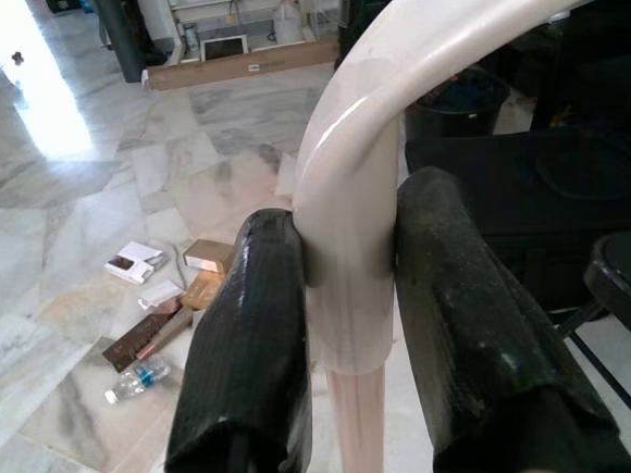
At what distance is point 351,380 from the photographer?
0.124 m

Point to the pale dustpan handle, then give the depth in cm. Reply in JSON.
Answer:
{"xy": [350, 236], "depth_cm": 8.3}

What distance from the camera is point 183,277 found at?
1.177 metres

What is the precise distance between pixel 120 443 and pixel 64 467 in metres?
0.106

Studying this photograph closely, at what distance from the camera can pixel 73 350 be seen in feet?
3.384

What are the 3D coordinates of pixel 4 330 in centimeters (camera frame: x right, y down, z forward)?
(-78.9, 23.8, 110.2)

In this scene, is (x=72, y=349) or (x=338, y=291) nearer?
(x=338, y=291)

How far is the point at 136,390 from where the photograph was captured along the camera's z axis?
92.6 centimetres

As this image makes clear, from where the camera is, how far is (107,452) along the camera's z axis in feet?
2.789

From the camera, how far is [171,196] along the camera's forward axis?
1469 millimetres

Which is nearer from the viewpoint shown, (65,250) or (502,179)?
(502,179)

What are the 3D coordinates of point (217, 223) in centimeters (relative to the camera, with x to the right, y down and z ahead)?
(-29.9, -3.9, 133.5)

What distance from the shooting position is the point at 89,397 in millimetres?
938

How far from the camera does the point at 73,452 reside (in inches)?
33.69

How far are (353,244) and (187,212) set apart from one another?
137.4 centimetres

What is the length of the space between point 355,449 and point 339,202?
10.6 cm

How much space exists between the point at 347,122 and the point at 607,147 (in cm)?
120.0
